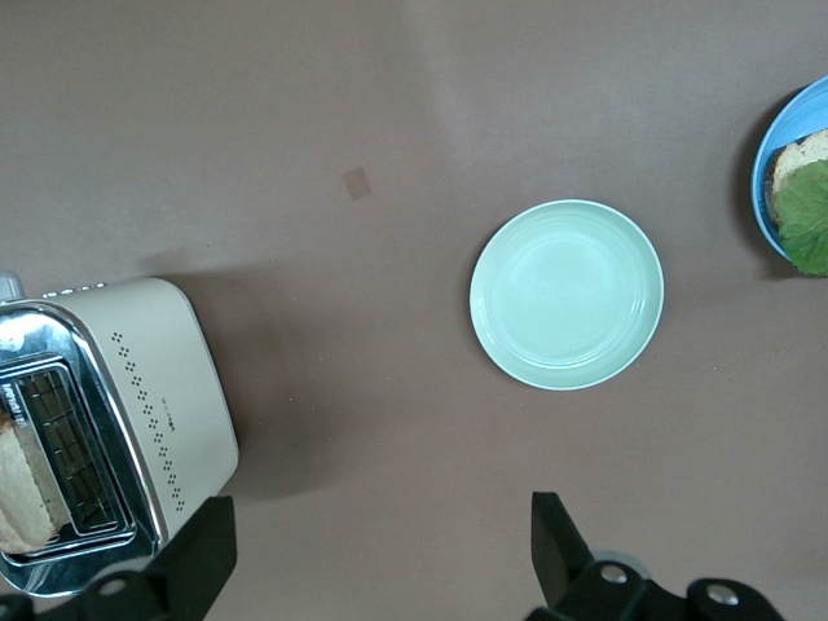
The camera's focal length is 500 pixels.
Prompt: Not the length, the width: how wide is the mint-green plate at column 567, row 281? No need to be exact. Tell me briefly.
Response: Maybe 0.20 m.

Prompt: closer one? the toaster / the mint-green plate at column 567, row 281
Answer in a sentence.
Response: The toaster is closer.

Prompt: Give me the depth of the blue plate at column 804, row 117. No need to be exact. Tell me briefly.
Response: Roughly 0.49 m from the viewpoint.

